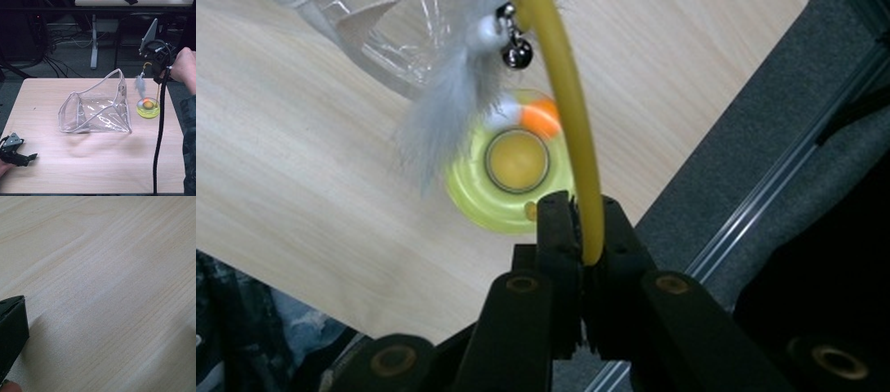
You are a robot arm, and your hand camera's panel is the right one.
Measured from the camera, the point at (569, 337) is 0.081 m away.
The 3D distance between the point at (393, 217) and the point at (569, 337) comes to 0.351 m.
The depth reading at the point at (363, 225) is 0.390 m.
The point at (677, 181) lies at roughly 1.163 m from the camera.
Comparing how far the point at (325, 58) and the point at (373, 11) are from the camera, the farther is the point at (325, 58).
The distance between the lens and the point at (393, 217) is 0.394 m.
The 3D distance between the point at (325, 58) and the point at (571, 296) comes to 0.368 m.
